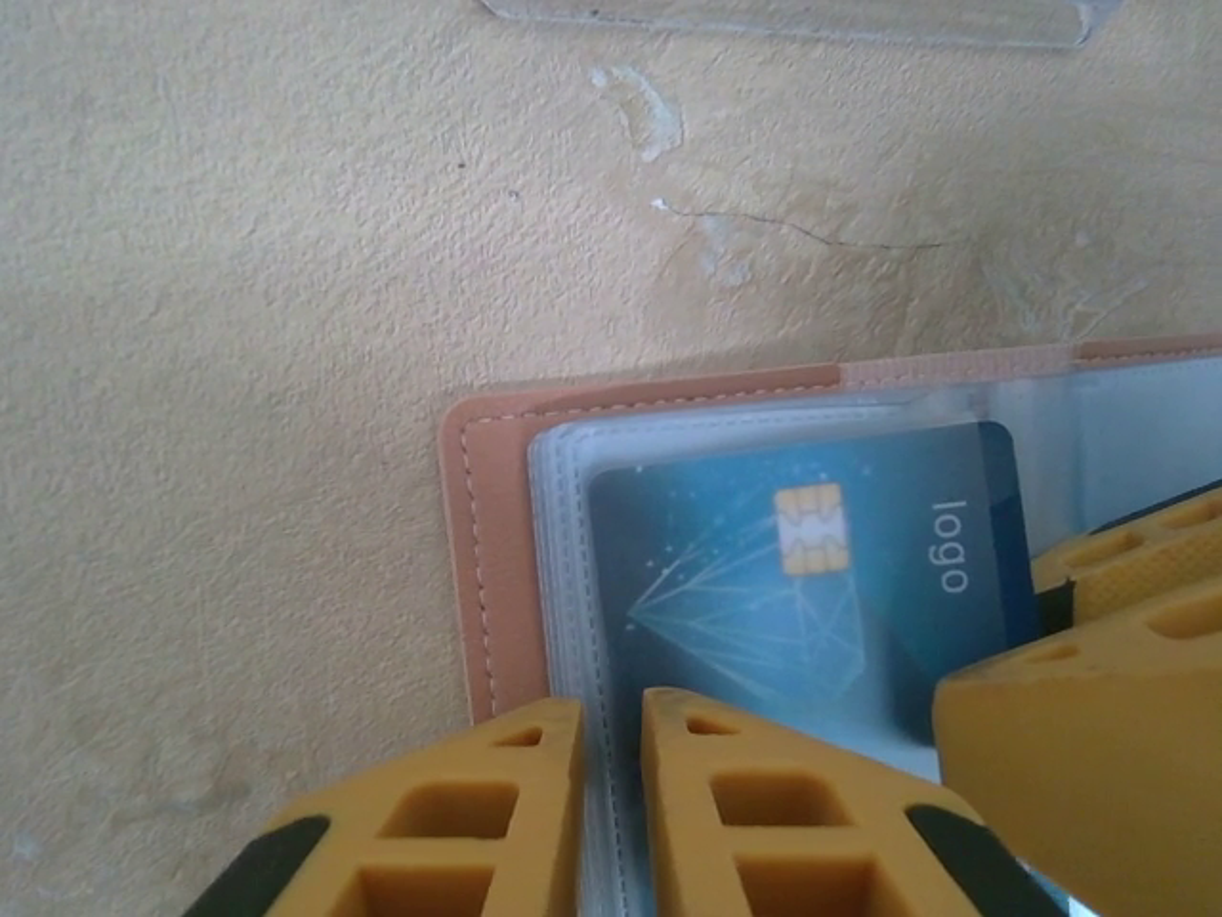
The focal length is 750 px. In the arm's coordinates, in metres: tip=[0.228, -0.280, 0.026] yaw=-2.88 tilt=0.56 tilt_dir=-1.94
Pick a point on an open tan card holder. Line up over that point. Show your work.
Open tan card holder: pixel (493, 554)
Where the gripper would land: (609, 725)
Error right in the picture ≈ -0.013 m
Error up in the picture ≈ 0.021 m
Picture right, in the arm's axes = (cos(yaw), sin(yaw)) = (cos(-2.88), sin(-2.88)) = (-0.966, -0.259)
Picture up, in the arm's axes = (-sin(yaw), cos(yaw)) = (0.259, -0.966)
Move = error right · picture right + error up · picture up = -0.013 · (-0.966, -0.259) + 0.021 · (0.259, -0.966) = (0.018, -0.017) m
Target = tip + move = (0.228, -0.280) + (0.018, -0.017) = (0.246, -0.297) m
Distance to move = √(0.018² + (-0.017)²) = 0.025 m
Lined up before moving (within 0.02 m)? 0.025 ≥ 0.02, so no
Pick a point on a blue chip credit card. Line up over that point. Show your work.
Blue chip credit card: pixel (764, 575)
Where the gripper would land: (609, 725)
Error right in the picture ≈ 0.019 m
Error up in the picture ≈ 0.019 m
Picture right, in the arm's axes = (cos(yaw), sin(yaw)) = (cos(-2.88), sin(-2.88)) = (-0.966, -0.259)
Picture up, in the arm's axes = (-sin(yaw), cos(yaw)) = (0.259, -0.966)
Move = error right · picture right + error up · picture up = 0.019 · (-0.966, -0.259) + 0.019 · (0.259, -0.966) = (-0.013, -0.023) m
Target = tip + move = (0.228, -0.280) + (-0.013, -0.023) = (0.215, -0.303) m
Distance to move = √((-0.013)² + (-0.023)²) = 0.026 m
Lined up before moving (within 0.02 m)? 0.026 ≥ 0.02, so no
